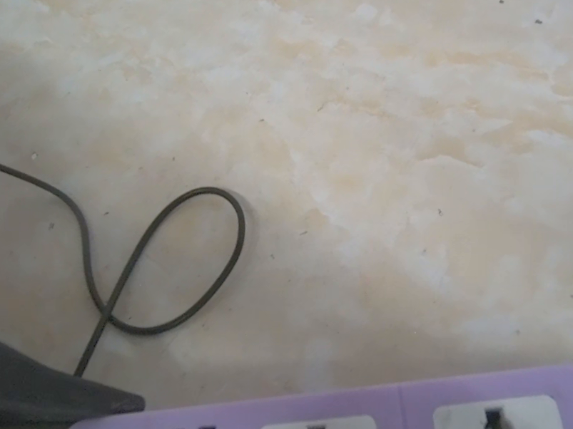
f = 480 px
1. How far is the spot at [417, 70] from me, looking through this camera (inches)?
8.6
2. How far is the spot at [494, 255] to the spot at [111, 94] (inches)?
7.6
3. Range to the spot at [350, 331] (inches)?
6.6
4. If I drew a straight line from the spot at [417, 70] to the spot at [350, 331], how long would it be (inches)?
4.7
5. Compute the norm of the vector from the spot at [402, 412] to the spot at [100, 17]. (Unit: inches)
10.0
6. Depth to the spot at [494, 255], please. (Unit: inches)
6.8
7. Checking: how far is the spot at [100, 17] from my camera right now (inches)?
10.9
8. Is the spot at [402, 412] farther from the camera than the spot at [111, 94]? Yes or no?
No
